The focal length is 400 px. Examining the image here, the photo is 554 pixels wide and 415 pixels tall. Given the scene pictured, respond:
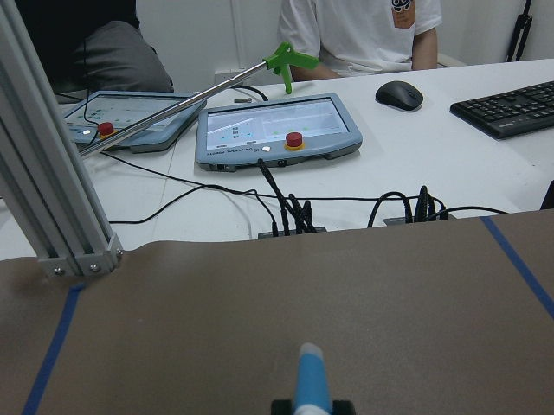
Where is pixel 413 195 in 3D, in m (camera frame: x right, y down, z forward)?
(0.212, -0.016, 0.624)

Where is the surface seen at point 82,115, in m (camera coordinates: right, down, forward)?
(-0.426, -0.199, 0.873)

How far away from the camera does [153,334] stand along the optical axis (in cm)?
32.6

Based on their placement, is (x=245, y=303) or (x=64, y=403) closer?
(x=64, y=403)

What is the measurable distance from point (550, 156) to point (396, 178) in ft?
0.909

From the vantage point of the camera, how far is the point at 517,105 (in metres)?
0.803

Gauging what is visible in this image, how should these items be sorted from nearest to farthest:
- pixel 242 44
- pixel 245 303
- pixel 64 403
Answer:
pixel 64 403 < pixel 245 303 < pixel 242 44

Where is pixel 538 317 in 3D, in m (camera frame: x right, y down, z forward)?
(0.207, 0.089, 0.315)

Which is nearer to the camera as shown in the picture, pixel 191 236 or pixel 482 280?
pixel 482 280

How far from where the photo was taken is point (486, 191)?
24.47 inches

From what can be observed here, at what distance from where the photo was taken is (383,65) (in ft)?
4.205

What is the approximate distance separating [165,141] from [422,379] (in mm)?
632

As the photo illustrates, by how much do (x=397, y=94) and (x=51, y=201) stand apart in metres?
0.743

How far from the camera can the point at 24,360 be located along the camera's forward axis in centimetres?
31.4

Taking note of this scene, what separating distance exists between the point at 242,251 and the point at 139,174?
1.342 feet

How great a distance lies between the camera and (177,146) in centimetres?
80.1

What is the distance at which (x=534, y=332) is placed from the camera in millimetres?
305

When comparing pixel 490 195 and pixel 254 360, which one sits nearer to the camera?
pixel 254 360

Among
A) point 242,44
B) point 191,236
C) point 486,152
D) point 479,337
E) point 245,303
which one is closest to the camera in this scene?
point 479,337

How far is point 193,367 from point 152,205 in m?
0.394

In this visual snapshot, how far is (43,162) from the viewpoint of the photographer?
0.309 meters

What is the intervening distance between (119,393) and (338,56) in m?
1.224

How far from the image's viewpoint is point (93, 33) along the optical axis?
1138mm
